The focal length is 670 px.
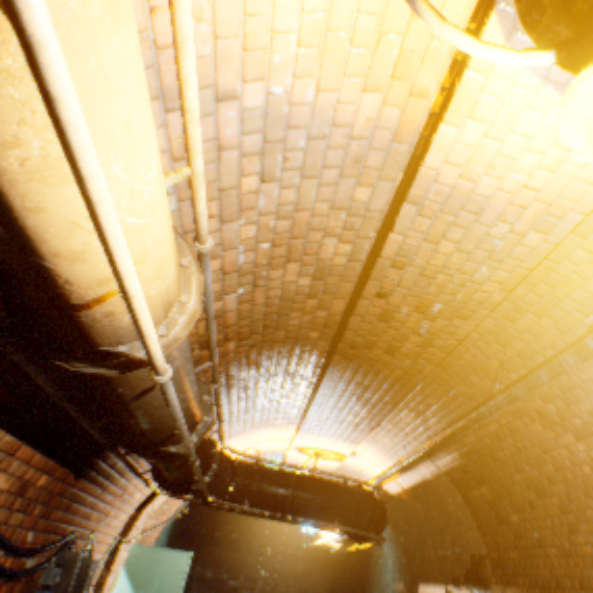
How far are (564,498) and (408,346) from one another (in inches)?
78.3

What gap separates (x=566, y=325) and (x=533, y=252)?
88cm

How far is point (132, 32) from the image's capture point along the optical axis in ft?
4.33

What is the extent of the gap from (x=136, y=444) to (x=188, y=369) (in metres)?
1.26

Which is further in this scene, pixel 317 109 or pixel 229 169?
pixel 229 169

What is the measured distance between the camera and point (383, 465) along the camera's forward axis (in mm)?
9353

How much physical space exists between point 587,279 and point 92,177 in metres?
2.99

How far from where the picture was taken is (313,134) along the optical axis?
288cm

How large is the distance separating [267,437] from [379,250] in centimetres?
630

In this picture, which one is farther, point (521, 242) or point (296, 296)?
point (296, 296)

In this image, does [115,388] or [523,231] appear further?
[523,231]

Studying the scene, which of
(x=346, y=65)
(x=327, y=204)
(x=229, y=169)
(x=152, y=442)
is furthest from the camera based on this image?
(x=152, y=442)

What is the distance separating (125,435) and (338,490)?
3.37 m

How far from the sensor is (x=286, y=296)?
458 centimetres

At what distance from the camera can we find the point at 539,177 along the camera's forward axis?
2.75 meters

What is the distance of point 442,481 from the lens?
7897 mm

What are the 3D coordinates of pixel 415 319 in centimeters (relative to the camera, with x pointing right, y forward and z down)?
(83, 445, 16)

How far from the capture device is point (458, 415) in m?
6.17

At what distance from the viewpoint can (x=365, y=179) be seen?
3.25 metres

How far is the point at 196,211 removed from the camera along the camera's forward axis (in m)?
2.28

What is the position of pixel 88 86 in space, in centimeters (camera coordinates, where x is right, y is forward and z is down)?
(-33, 124, -35)

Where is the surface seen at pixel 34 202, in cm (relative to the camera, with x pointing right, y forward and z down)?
(-49, 145, -18)

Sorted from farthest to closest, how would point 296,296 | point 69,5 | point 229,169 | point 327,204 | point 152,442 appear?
point 296,296, point 152,442, point 327,204, point 229,169, point 69,5
